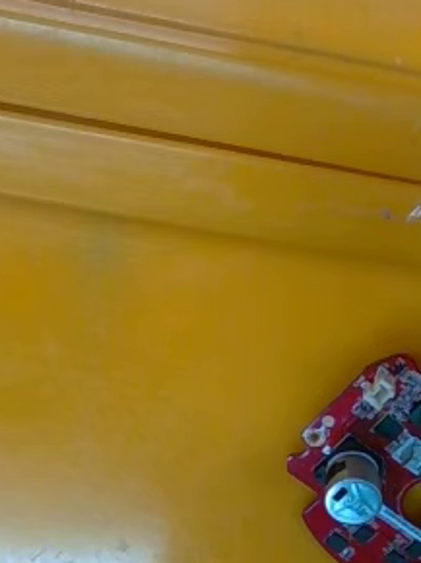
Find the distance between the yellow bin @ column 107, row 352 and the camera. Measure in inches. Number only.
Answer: 8.7
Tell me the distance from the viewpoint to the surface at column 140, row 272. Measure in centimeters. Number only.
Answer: 21.5
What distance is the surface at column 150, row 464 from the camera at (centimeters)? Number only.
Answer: 23.0
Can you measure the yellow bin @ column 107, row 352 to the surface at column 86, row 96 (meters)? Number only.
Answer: 0.097
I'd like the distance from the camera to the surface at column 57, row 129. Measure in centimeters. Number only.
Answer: 14.2
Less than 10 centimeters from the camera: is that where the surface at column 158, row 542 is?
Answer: Nope.
